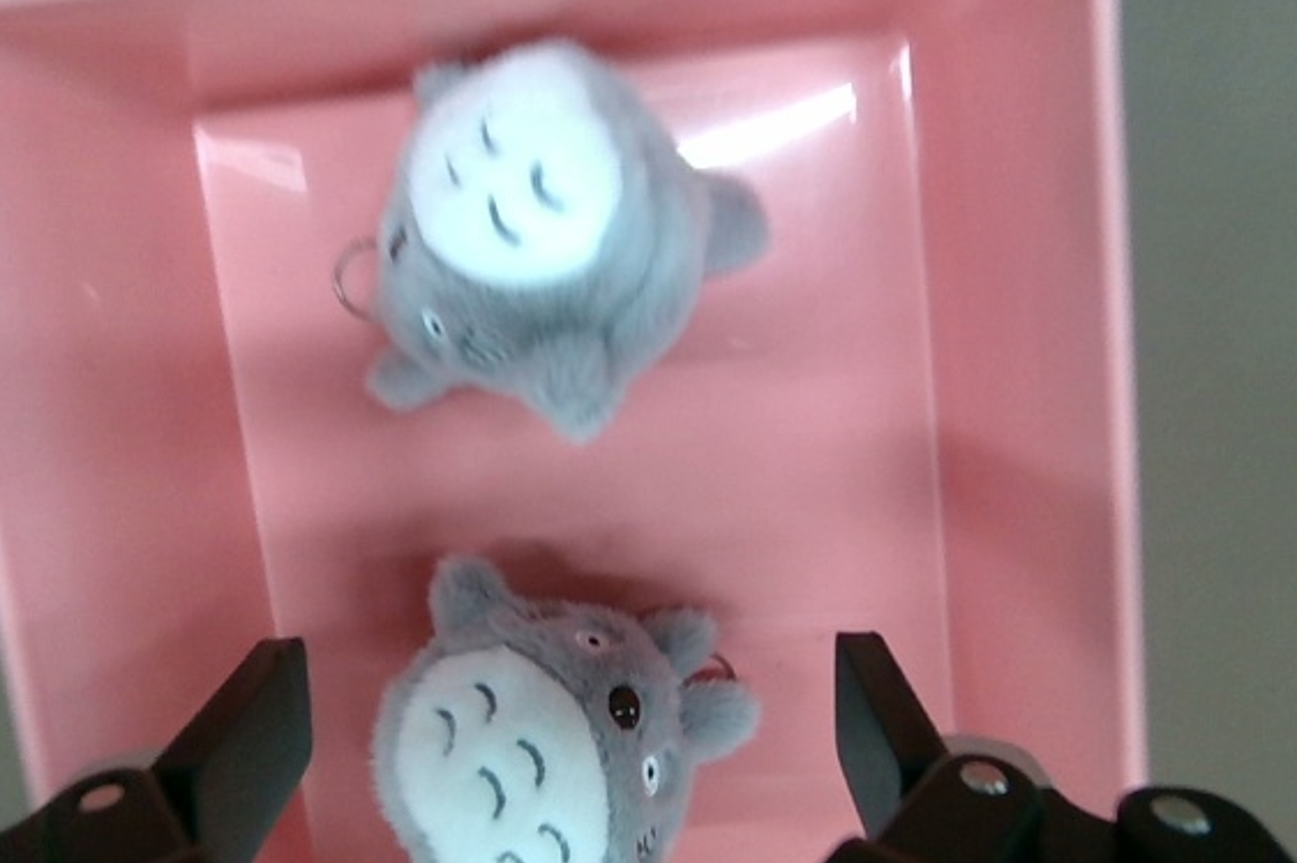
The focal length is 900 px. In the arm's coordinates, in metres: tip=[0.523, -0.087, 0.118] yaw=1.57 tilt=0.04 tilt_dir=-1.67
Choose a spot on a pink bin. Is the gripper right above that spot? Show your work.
Pink bin: at (880, 439)
Where the gripper would land: (608, 473)
Gap right in the picture ~ 0.085 m
Gap up in the picture ~ 0.011 m
Picture right, in the arm's axes = (cos(yaw), sin(yaw)) = (cos(1.57), sin(1.57)) = (0.001, 1.000)
Picture up, in the arm's axes = (-sin(yaw), cos(yaw)) = (-1.000, 0.001)
Move = gap right * picture right + gap up * picture up = 0.085 * (0.001, 1.000) + 0.011 * (-1.000, 0.001) = (-0.011, 0.085) m
Target = tip + move = (0.523, -0.087) + (-0.011, 0.085) = (0.512, -0.002) m
Distance to move = sqrt((-0.011)**2 + 0.085**2) = 0.086 m
Lined up (within 0.02 m)? 0.086 >= 0.02, so no
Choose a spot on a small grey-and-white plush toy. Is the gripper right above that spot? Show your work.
Small grey-and-white plush toy: at (545, 737)
Where the gripper would land: (608, 473)
Gap right in the picture ~ -0.013 m
Gap up in the picture ~ -0.052 m
Picture right, in the arm's axes = (cos(yaw), sin(yaw)) = (cos(1.57), sin(1.57)) = (0.001, 1.000)
Picture up, in the arm's axes = (-sin(yaw), cos(yaw)) = (-1.000, 0.001)
Move = gap right * picture right + gap up * picture up = -0.013 * (0.001, 1.000) + (-0.052) * (-1.000, 0.001) = (0.052, -0.013) m
Target = tip + move = (0.523, -0.087) + (0.052, -0.013) = (0.575, -0.100) m
Distance to move = sqrt(0.052**2 + (-0.013)**2) = 0.054 m
Lined up (within 0.02 m)? 0.054 >= 0.02, so no
